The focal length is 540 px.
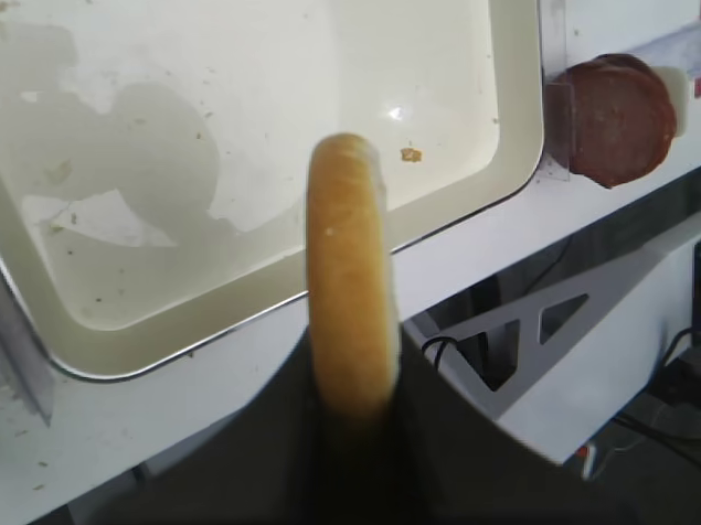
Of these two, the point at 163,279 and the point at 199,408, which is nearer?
the point at 163,279

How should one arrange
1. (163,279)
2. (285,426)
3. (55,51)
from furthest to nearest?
(163,279)
(55,51)
(285,426)

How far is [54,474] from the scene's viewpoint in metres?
0.242

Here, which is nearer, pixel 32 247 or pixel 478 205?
pixel 32 247

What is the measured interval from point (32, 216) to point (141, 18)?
84mm

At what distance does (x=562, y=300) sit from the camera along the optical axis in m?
0.459

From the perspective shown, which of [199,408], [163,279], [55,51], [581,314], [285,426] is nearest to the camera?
[285,426]

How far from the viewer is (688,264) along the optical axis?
403 millimetres

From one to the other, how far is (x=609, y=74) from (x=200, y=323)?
226 mm

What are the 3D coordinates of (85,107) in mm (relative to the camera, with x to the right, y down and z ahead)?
(-98, -57, 199)

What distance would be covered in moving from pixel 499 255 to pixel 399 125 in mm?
117

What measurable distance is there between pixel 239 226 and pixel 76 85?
8.4 centimetres

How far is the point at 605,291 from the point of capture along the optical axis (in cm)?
42.8

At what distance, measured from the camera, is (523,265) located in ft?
1.188

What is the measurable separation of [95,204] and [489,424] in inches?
7.29

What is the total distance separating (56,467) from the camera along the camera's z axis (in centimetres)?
24.2

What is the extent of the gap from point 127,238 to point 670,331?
40.8 centimetres

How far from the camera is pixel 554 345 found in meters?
0.462

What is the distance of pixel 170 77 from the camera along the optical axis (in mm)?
210

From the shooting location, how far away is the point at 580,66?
11.03 inches

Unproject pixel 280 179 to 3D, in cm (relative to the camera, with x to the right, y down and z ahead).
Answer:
(-3.2, -3.8, 24.6)

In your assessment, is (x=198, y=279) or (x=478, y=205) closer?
(x=198, y=279)

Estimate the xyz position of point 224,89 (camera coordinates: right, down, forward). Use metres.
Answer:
(-0.052, -0.071, 0.221)
